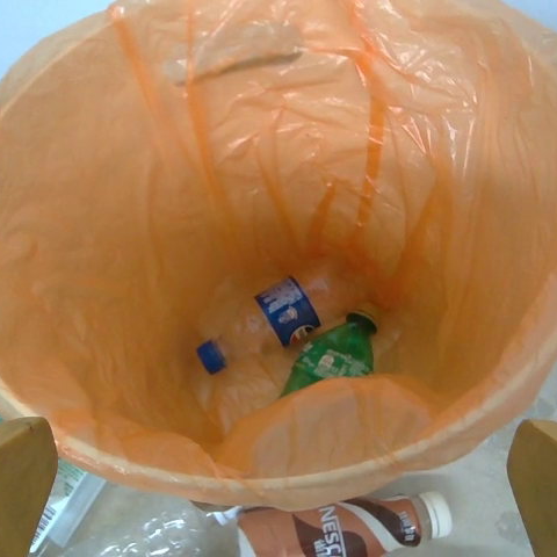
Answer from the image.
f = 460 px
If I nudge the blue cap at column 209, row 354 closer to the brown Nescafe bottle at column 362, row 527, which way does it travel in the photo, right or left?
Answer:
right
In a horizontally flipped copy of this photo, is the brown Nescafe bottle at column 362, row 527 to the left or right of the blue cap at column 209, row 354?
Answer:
left
